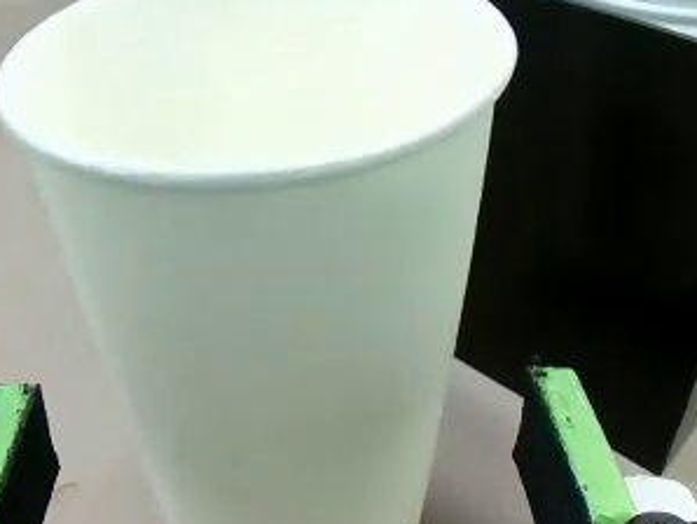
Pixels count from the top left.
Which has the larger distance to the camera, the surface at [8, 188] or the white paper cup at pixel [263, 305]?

the surface at [8, 188]

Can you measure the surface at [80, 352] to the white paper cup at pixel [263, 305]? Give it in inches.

~8.4 inches

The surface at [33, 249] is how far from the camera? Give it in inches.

~14.4 inches

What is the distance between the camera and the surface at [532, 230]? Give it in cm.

~25.5 centimetres

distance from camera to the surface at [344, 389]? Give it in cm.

~14.1 centimetres

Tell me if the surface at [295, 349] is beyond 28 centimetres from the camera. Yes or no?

no

